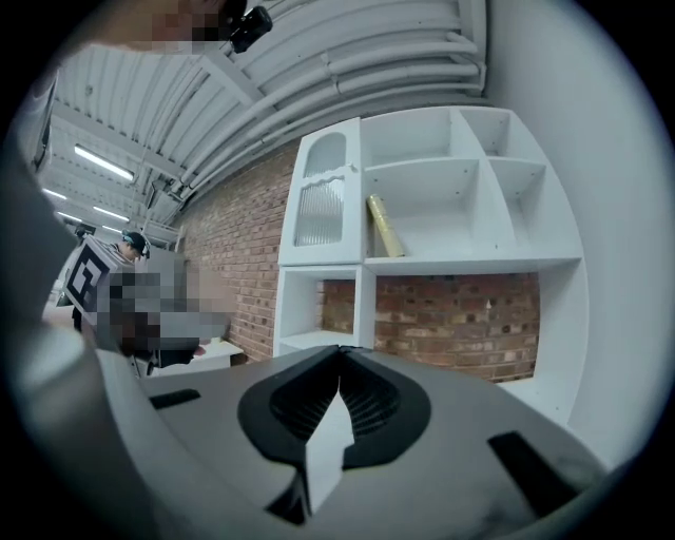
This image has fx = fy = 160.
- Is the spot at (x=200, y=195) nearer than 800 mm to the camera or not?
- no
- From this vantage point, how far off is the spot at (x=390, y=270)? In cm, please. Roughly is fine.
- 52 cm
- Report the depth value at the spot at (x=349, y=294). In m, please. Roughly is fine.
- 0.75 m
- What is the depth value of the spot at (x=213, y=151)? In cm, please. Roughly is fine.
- 125 cm
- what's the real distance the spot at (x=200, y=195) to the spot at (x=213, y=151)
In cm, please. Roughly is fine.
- 118 cm
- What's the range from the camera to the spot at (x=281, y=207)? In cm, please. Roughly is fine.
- 107 cm
